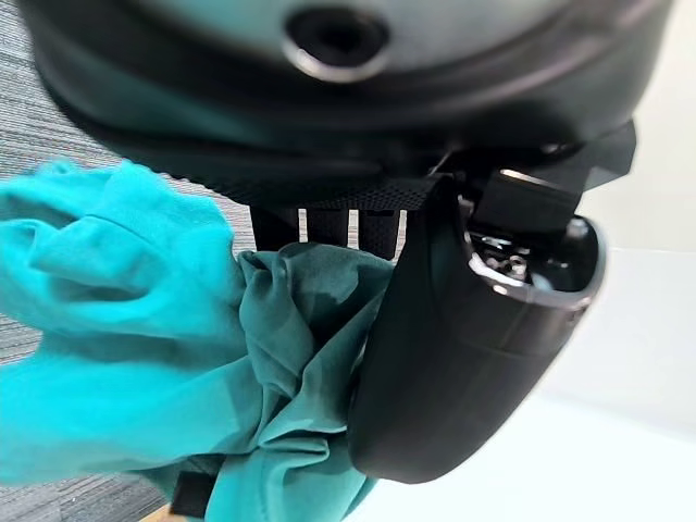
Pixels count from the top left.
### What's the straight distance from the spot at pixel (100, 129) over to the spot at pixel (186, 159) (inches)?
0.5

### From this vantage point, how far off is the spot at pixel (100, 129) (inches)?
2.1

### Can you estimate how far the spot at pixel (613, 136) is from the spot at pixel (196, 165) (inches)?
3.1

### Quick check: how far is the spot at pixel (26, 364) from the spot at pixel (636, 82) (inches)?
7.2

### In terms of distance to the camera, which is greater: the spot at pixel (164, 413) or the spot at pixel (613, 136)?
spot at pixel (164, 413)

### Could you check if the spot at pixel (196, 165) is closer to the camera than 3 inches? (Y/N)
Y

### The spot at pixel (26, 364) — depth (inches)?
4.5

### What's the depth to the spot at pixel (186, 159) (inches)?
2.4

